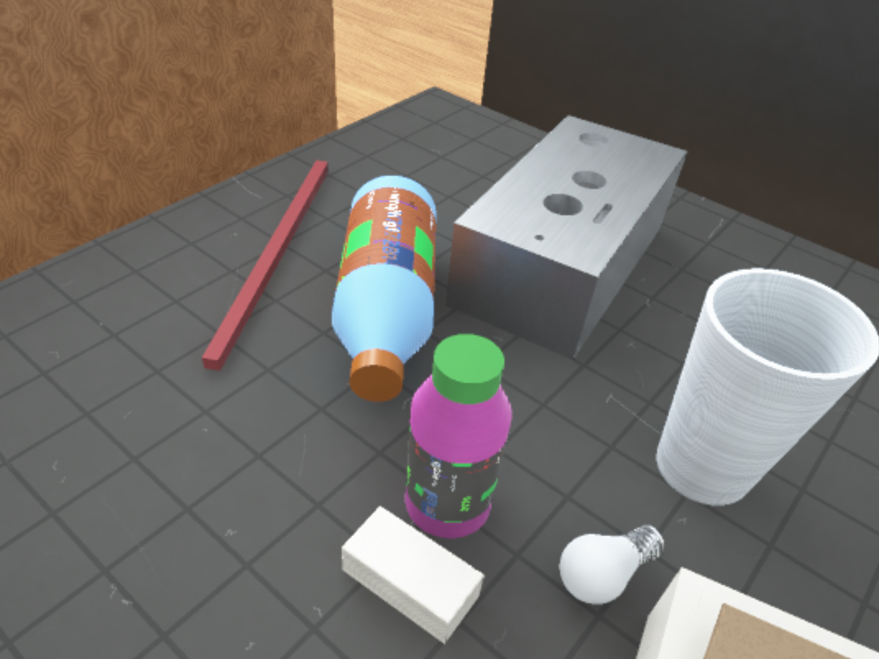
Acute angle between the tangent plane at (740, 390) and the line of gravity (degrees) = 6
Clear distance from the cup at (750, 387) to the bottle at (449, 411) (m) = 0.09
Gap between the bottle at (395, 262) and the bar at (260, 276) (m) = 0.05
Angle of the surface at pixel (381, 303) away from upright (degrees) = 62
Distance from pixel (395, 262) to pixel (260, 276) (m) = 0.12
